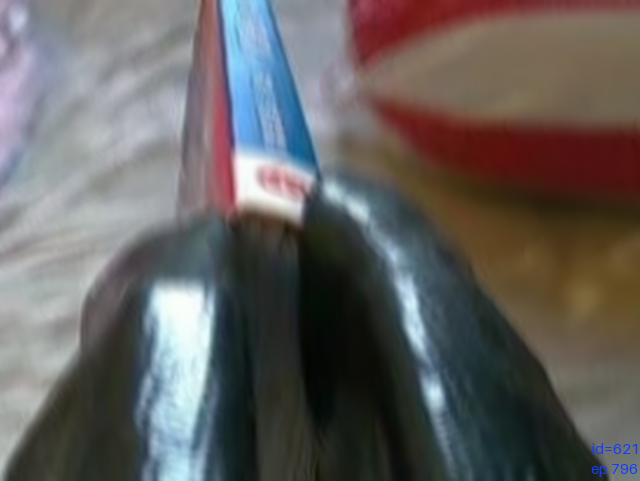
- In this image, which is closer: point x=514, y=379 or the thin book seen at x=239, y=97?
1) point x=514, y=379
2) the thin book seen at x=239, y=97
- 1
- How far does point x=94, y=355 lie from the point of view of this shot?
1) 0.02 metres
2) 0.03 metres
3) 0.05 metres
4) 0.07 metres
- 4
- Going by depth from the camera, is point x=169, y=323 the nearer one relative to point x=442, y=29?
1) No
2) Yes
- 2
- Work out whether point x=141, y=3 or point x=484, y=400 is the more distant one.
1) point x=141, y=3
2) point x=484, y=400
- 1
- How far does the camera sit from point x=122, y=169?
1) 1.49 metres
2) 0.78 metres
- 2
